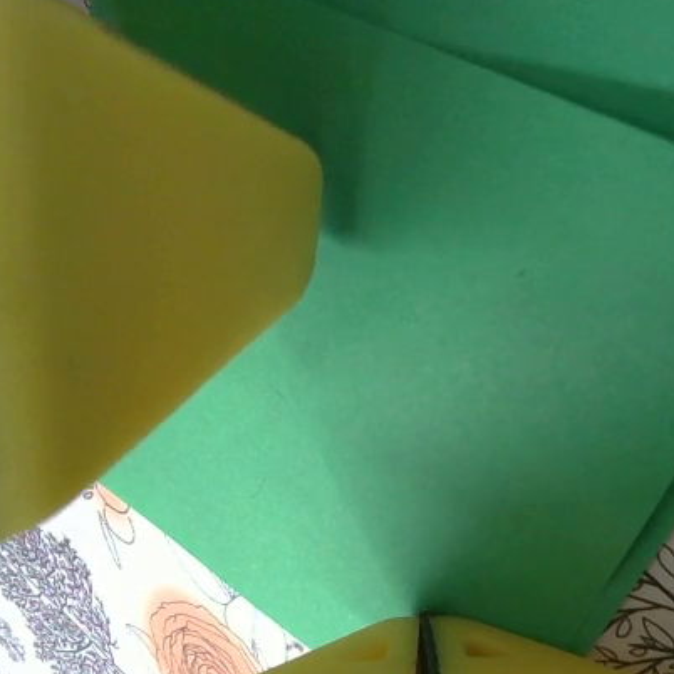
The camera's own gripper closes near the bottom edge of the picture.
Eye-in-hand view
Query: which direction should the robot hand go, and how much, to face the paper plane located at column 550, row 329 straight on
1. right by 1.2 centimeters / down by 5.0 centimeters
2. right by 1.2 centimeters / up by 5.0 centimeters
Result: 2.
